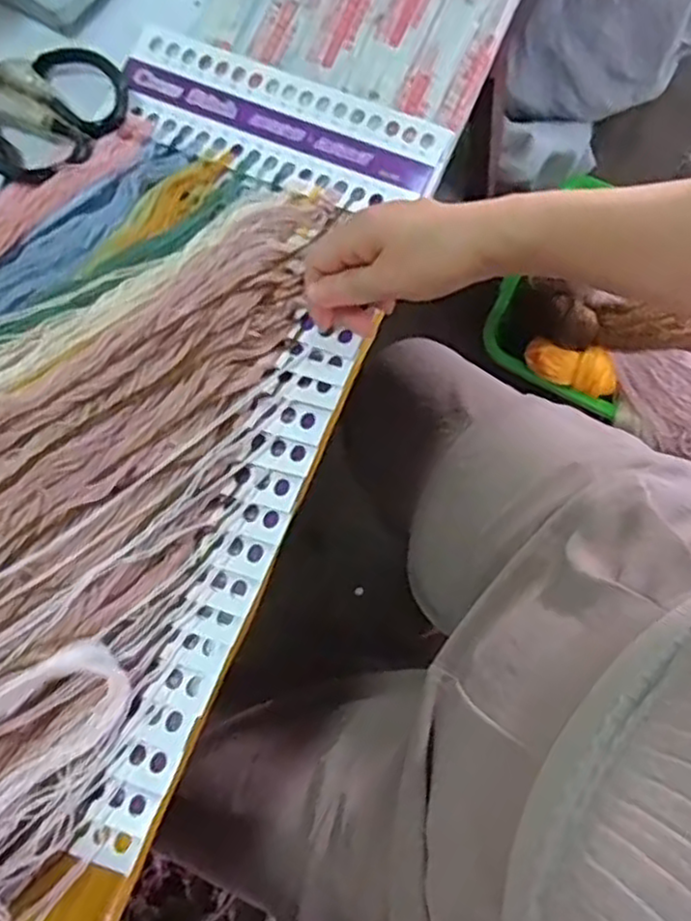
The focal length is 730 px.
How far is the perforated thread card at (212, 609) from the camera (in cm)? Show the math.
Endpoints: (337, 335), (102, 866)
Physical size: about 35.9 cm
Size in pixels = sqrt((337 - 102)^2 + (866 - 335)^2) = 581 px
Distance = focal length * physical size / size in pixels = 730 * 35.9 / 581 = 45.1 cm
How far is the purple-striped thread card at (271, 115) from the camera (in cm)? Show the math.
Endpoints: (124, 70), (438, 181)
Physical size: about 23.4 cm
Size in pixels = sqrt((438 - 124)^2 + (181 - 70)^2) = 333 px
Distance = focal length * physical size / size in pixels = 730 * 23.4 / 333 = 51.3 cm
